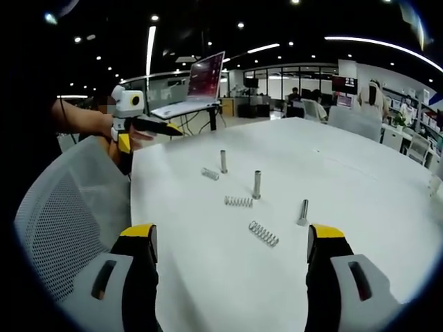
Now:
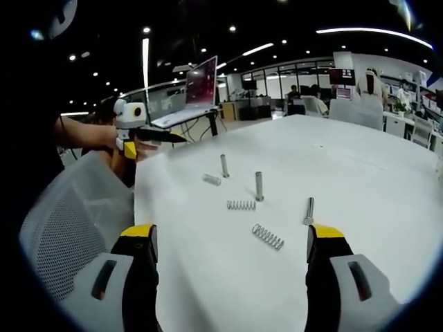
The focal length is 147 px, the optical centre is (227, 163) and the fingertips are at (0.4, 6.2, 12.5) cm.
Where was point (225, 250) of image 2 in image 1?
[221, 245]
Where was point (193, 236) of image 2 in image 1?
[189, 229]
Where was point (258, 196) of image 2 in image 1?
[255, 194]
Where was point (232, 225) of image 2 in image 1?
[229, 220]
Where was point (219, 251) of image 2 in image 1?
[216, 245]
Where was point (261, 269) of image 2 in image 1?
[256, 265]
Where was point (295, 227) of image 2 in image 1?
[290, 227]
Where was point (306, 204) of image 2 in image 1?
[301, 205]
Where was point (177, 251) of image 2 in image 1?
[171, 244]
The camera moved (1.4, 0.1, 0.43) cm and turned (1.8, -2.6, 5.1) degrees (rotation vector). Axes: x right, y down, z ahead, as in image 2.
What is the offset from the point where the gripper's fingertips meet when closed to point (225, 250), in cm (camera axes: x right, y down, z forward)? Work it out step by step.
In image 1: (221, 245)
Lens distortion: too large to triangulate
Depth ≈ 17.8 cm
Right of the camera ≈ -0.4 cm
Down from the camera ≈ 12.2 cm
Offset = (right, down, depth) - fingertips = (-0.4, 12.2, 17.8) - (0.4, 6.2, 12.5) = (-0.8, 6.0, 5.3) cm
Between the fingers? no
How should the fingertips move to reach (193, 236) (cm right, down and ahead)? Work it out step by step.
In image 1: (189, 229)
Lens distortion: too large to triangulate
Depth ≈ 20.9 cm
Right of the camera ≈ -5.5 cm
Down from the camera ≈ 11.7 cm
Offset = (right, down, depth) - fingertips = (-5.5, 11.7, 20.9) - (0.4, 6.2, 12.5) = (-5.9, 5.5, 8.4) cm
Between the fingers? no
